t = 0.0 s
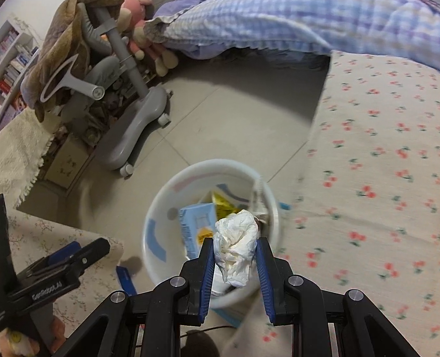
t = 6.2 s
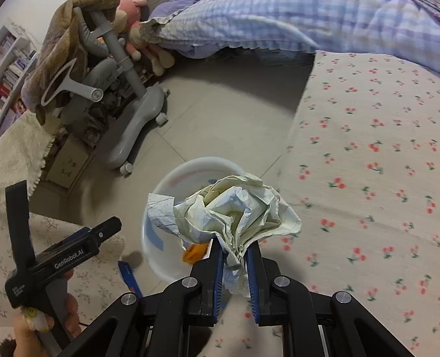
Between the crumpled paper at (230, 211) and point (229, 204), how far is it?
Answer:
0.5 centimeters.
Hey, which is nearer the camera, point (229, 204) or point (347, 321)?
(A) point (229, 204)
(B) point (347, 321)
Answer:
(B) point (347, 321)
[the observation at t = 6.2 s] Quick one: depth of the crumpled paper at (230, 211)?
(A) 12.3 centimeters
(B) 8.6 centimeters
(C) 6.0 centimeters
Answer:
(A) 12.3 centimeters
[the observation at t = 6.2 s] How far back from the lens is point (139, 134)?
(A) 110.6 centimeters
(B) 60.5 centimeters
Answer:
(A) 110.6 centimeters
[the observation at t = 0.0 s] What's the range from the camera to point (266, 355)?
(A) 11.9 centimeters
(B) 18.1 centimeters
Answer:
(A) 11.9 centimeters
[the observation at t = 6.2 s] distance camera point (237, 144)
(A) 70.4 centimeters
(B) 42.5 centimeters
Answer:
(A) 70.4 centimeters
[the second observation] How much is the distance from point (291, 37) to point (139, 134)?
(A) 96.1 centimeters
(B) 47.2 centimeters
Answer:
(A) 96.1 centimeters
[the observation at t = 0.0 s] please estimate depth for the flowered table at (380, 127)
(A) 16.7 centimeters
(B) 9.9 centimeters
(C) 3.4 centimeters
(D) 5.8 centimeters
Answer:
(A) 16.7 centimeters
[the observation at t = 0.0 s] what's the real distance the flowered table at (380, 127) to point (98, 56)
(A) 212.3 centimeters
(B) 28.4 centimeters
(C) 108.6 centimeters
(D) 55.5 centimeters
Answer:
(C) 108.6 centimeters
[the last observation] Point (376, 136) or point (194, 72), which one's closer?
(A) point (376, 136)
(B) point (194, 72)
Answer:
(A) point (376, 136)
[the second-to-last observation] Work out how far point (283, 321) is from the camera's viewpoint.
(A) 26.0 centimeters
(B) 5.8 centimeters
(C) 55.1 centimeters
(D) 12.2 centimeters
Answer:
(B) 5.8 centimeters
